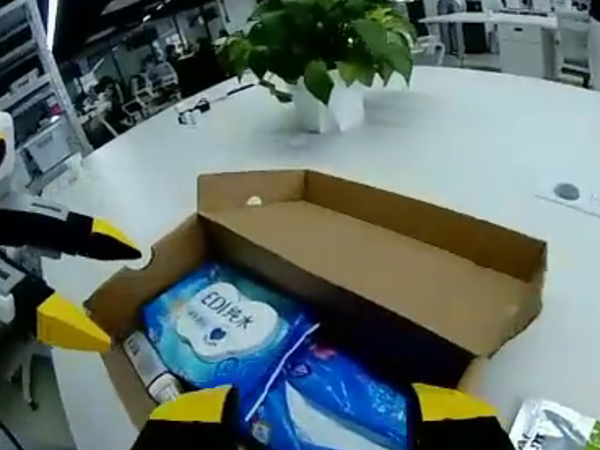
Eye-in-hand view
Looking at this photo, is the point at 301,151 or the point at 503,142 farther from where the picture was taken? It would be the point at 301,151.
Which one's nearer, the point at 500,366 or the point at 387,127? That's the point at 500,366.
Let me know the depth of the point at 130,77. Roughly 496.8 centimetres from the viewpoint.
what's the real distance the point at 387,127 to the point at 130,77 ~581.9 centimetres
